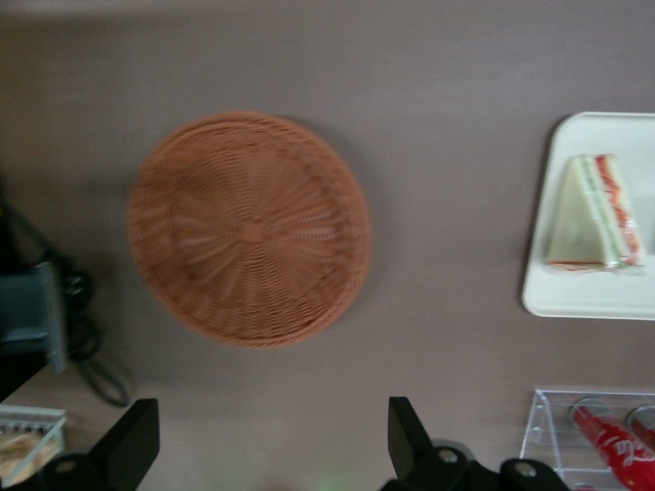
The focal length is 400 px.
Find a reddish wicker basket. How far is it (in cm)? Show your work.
Position in the image: (251, 222)
Endpoints: (162, 142), (337, 316)
Apparent span = sqrt((337 - 162)^2 + (316 - 142)^2) = 247 px
Physical span: about 28.9 cm
Distance from the camera = focal length * physical span / apparent span = 400 * 28.9 / 247 = 46.8 cm
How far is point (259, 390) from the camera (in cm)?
61.1
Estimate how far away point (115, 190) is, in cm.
51.8
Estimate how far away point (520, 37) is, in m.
0.44
